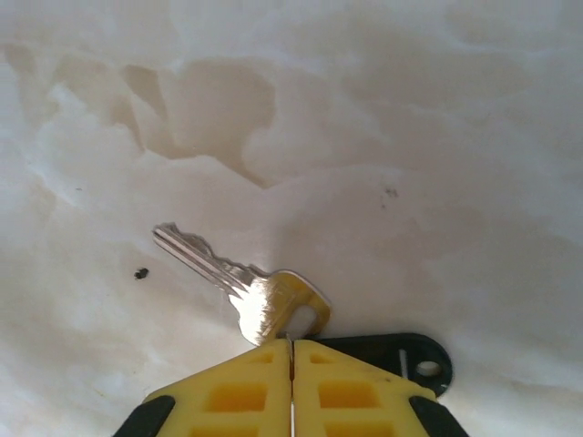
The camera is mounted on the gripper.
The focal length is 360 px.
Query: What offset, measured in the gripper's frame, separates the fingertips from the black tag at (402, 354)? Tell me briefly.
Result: About 2.8 centimeters to the right, 0.0 centimeters up and 0.1 centimeters forward.
